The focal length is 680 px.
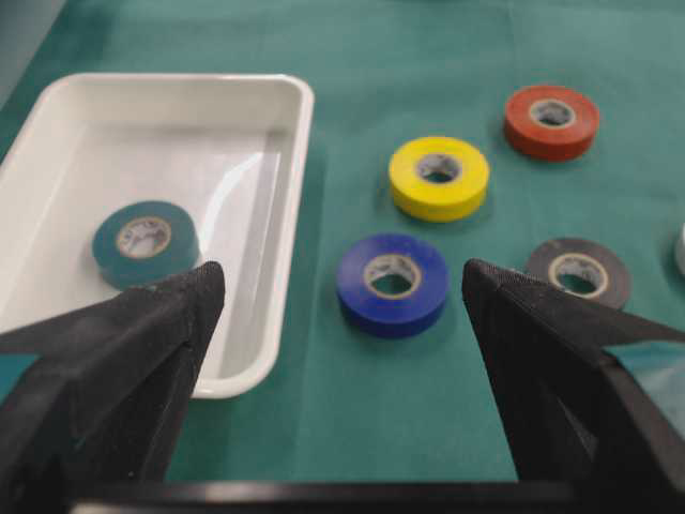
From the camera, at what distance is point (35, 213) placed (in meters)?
0.518

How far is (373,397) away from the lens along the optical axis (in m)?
0.415

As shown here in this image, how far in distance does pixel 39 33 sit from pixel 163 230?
313 mm

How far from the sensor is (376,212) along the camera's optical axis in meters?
0.514

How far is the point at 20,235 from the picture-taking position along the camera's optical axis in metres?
0.499

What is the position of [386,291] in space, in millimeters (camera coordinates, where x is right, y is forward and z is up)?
(37, 464, -27)

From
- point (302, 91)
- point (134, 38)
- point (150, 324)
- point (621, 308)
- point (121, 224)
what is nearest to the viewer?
point (150, 324)

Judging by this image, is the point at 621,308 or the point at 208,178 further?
the point at 208,178

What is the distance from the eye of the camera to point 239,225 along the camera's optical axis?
50.9 cm

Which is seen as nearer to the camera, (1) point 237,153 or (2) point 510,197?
(2) point 510,197

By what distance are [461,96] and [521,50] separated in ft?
0.305

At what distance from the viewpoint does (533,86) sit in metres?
0.604

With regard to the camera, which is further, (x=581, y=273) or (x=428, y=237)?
(x=428, y=237)

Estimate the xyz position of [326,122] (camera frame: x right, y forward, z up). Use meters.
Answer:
(-0.005, 0.583, 0.110)

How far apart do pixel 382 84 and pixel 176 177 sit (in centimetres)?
20.5

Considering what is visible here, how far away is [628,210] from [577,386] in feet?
1.458

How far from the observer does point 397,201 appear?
512mm

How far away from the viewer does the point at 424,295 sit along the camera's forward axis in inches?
17.36

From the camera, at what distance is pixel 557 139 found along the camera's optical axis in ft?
1.747

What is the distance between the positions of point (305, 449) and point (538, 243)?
0.223 m

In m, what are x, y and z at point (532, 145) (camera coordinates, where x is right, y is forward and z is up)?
(0.158, 0.539, 0.084)

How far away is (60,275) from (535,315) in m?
0.431

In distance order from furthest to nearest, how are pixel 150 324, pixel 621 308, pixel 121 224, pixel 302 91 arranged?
1. pixel 302 91
2. pixel 121 224
3. pixel 621 308
4. pixel 150 324
